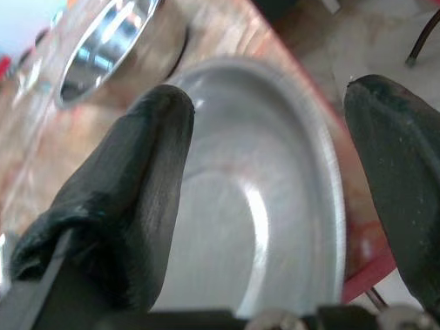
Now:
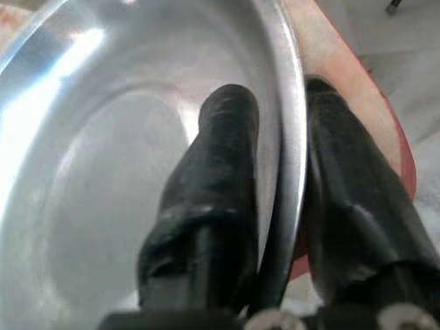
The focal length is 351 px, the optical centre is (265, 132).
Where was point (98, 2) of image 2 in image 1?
hidden
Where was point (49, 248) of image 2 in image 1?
hidden
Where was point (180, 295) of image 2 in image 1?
on the gripper
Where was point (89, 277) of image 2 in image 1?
hidden
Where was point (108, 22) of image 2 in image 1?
hidden
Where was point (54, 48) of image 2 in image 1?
hidden
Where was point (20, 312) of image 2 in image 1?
out of view
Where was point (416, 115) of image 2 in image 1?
out of view
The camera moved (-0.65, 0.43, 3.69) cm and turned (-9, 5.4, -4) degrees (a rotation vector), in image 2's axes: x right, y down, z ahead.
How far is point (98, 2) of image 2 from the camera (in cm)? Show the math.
In image 1: hidden, so can't triangulate
Depth ≈ 16.7 cm
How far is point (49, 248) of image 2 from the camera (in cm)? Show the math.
In image 1: hidden, so can't triangulate
Depth ≈ 15.9 cm
